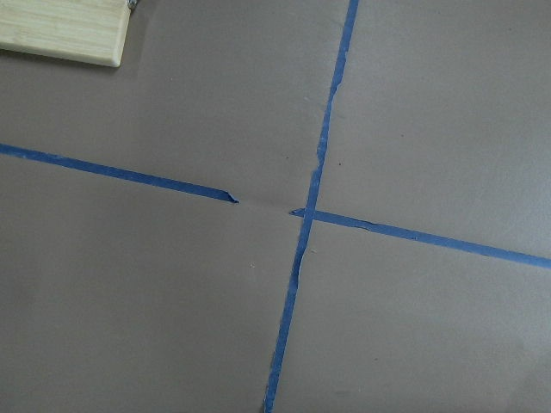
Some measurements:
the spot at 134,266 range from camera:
40 centimeters.
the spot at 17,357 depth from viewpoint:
39 centimeters.
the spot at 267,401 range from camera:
40 centimeters.
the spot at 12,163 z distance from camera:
40 centimeters.
